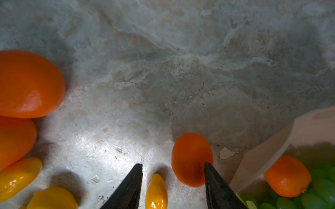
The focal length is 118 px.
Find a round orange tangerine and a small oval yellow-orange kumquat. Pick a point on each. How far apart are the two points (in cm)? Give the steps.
Round orange tangerine: pixel (288, 176), depth ≈ 12.7 cm
Small oval yellow-orange kumquat: pixel (156, 191), depth ≈ 11.2 cm
Difference across the image ≈ 14.1 cm
Depth difference = 12.7 − 11.2 = 1.5 cm
Total distance = √(difference across the image² + depth difference²) = √(14.1² + 1.5²) = 14.2 cm
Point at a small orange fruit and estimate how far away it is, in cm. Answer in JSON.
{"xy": [190, 157], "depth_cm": 9.7}
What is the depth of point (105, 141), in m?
0.114
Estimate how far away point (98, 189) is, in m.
0.120
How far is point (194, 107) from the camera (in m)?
0.125
